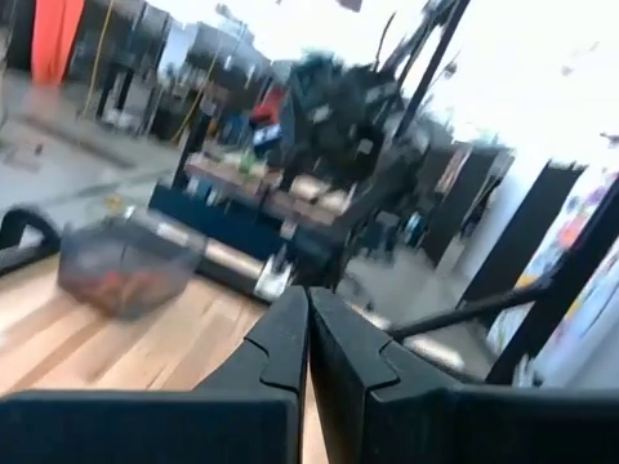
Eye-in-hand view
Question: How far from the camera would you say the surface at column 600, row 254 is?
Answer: The surface at column 600, row 254 sits about 660 millimeters away.

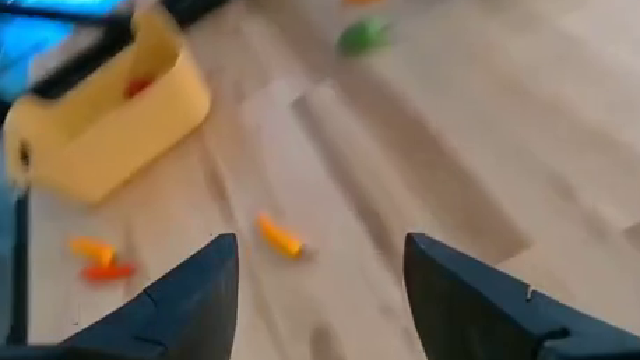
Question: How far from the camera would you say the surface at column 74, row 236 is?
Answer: The surface at column 74, row 236 sits about 446 millimeters away.

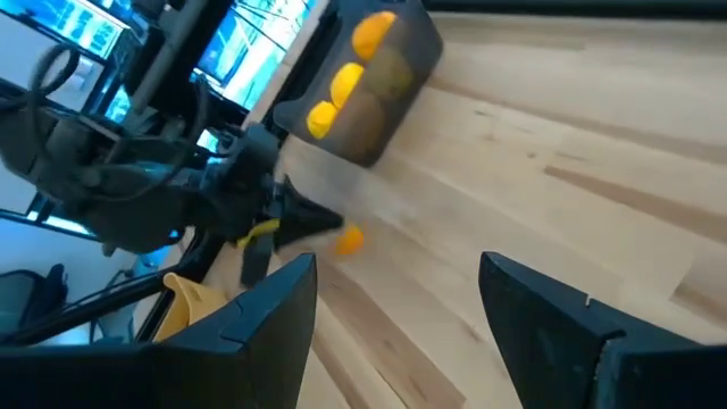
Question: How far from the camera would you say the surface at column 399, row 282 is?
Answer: The surface at column 399, row 282 sits about 354 millimeters away.

